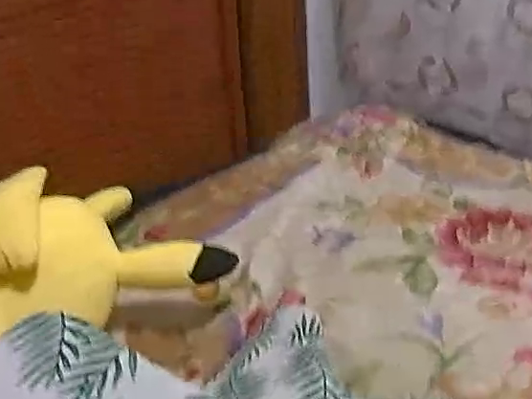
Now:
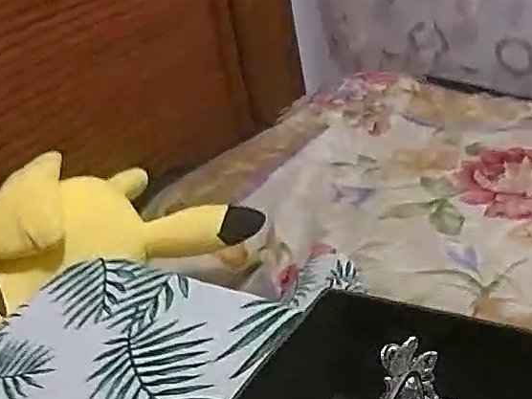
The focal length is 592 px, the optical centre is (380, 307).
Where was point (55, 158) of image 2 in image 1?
[39, 173]
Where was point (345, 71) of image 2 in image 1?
[350, 99]
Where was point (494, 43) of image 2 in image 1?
[501, 88]
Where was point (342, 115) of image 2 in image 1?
[336, 151]
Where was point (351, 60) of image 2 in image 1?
[358, 88]
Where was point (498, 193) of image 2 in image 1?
[477, 257]
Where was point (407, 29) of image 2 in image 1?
[417, 62]
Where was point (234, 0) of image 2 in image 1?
[244, 20]
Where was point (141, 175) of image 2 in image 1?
[124, 195]
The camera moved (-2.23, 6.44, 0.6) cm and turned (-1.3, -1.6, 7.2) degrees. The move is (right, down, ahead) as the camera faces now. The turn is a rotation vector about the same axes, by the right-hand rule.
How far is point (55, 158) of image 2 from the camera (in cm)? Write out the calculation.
Match in image 1: (39, 173)
Lens distortion: too large to triangulate
Depth ≈ 68.0 cm
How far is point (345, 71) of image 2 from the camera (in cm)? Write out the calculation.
Match in image 1: (350, 99)
Lens distortion: too large to triangulate
Depth ≈ 224.8 cm
